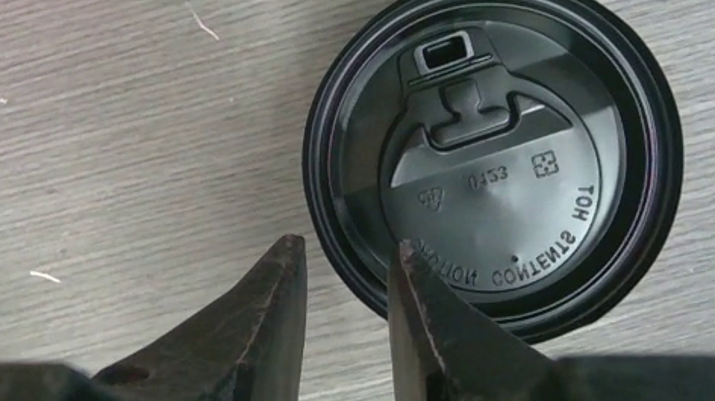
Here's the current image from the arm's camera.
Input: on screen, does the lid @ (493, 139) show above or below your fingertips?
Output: The lid @ (493, 139) appears above the fingertips in the frame.
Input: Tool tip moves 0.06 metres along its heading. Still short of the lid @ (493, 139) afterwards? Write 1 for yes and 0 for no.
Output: 0
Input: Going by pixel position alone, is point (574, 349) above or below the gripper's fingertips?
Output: Point (574, 349) appears below the gripper's fingertips in the image.
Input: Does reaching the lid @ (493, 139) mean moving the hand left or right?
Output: Right for the lid @ (493, 139).
